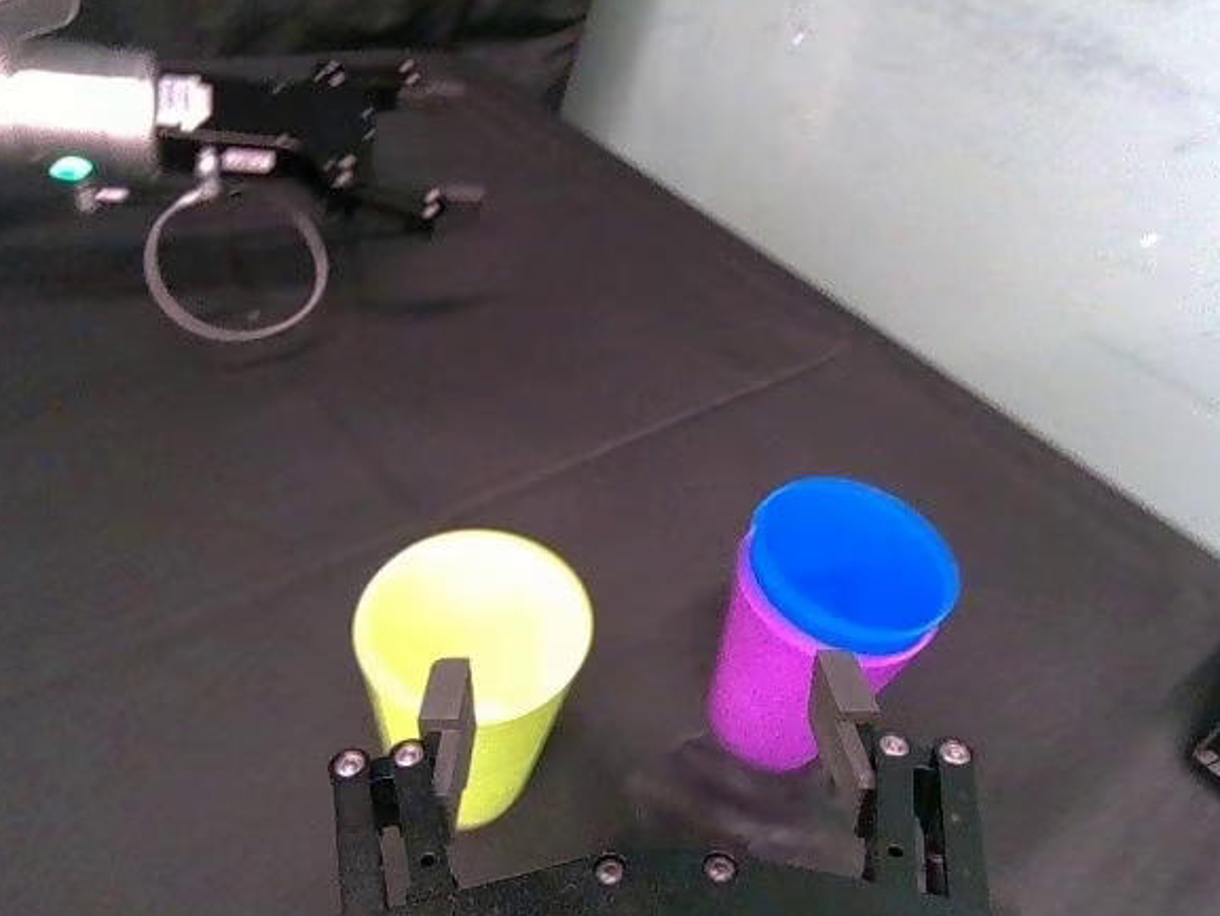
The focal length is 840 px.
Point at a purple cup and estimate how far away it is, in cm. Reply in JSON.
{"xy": [772, 684], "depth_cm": 26.4}
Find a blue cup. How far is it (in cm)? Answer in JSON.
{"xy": [855, 565], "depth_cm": 29.5}
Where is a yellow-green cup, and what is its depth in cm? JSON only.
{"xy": [472, 637], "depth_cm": 26.5}
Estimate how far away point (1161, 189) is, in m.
0.63
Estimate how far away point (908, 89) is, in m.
0.78
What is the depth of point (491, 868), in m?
0.26
